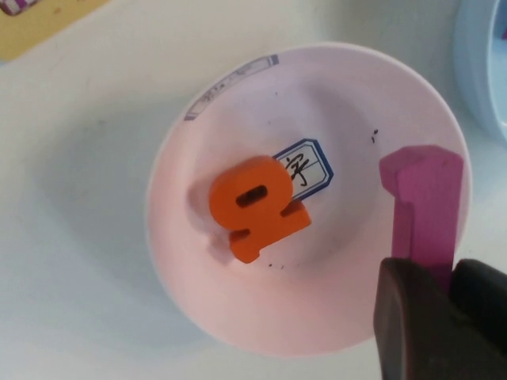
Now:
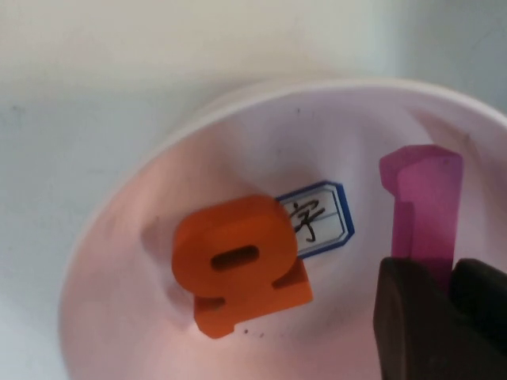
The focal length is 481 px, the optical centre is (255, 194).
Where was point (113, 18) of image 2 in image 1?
[163, 64]
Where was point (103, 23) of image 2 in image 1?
[157, 68]
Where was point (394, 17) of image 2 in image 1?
[331, 33]
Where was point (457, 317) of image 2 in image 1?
on the gripper
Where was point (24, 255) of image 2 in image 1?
[121, 231]
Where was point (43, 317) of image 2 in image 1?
[136, 279]
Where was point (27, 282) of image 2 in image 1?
[123, 252]
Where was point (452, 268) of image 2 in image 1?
on the gripper
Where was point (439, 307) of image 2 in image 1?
on the gripper
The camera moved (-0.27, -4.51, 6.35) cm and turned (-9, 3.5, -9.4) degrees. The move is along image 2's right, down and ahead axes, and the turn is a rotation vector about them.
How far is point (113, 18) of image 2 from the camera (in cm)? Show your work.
In image 1: (163, 64)
Lens distortion: small
With the camera's turn undone = (163, 64) rotated by (9, -3.5, 9.4) degrees = (156, -41)
Shift in y = -41 - 18 = -59 px
Pixels from centre = -41 - 194 = -235 px
Depth = (focal length · move down - pixels from centre · move ahead) / shift = (481 · (-4.51) - (-235) · 6.35) / (-59) = (-2169.31 - (-1492.25)) / (-59) = -677.06 / (-59) = 11.5 cm
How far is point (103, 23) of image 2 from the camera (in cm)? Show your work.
In image 1: (157, 68)
Lens distortion: small
With the camera's turn undone = (157, 68) rotated by (9, -3.5, 9.4) degrees = (149, -37)
Shift in y = -37 - 23 = -60 px
Pixels from centre = -37 - 194 = -231 px
Depth = (focal length · move down - pixels from centre · move ahead) / shift = (481 · (-4.51) - (-231) · 6.35) / (-60) = (-2169.31 - (-1466.85)) / (-60) = -702.46 / (-60) = 11.7 cm
